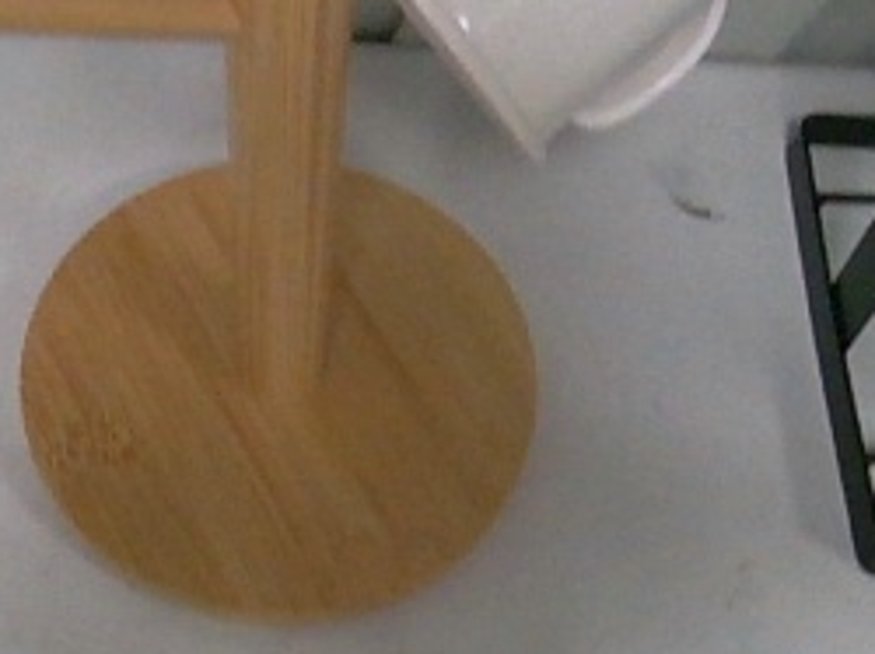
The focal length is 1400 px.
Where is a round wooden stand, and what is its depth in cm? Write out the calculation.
Location: (236, 494)
Edge pixels: (22, 393), (533, 393)
Apparent size = 533 - 22 = 511 px
True size ≈ 12.5 cm
Depth = focal length · true size / apparent size = 1400 · 12.5 / 511 = 34.2 cm
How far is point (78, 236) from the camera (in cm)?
38.4
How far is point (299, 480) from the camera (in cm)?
33.1
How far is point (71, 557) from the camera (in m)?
0.337
